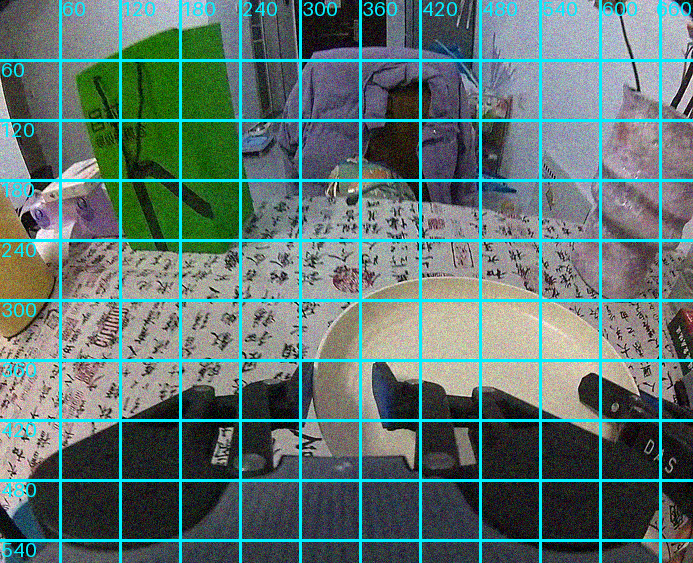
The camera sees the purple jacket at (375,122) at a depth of 85.1 cm.
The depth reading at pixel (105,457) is 4.9 cm.
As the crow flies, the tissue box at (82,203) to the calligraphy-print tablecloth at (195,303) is 30.3 cm.
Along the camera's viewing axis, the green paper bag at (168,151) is 29.3 cm out.
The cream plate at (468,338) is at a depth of 19.6 cm.
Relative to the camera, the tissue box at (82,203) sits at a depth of 37.9 cm.
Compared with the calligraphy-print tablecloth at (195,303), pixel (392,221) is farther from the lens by 9.1 cm.
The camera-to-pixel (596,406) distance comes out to 13.7 cm.
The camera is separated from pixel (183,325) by 30.6 cm.
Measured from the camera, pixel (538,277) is 33.7 cm away.
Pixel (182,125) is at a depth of 27.3 cm.
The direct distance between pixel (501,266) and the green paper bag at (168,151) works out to 40.2 cm.
